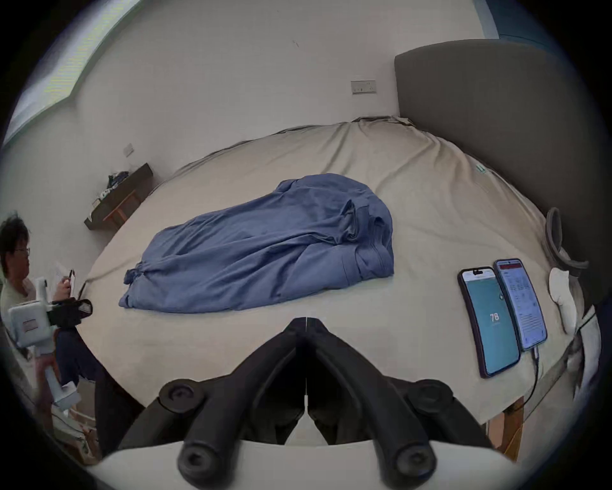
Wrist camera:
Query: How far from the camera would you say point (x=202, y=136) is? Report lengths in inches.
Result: Roughly 44.9 inches.
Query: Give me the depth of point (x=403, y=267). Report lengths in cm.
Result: Roughly 24.5 centimeters.
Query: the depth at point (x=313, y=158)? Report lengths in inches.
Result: Roughly 23.8 inches.
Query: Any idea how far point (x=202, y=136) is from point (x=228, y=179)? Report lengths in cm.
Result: Roughly 94.6 centimeters.
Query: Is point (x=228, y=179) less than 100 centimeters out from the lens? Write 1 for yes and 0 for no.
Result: 1
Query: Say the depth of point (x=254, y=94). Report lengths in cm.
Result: Roughly 94.8 centimeters.
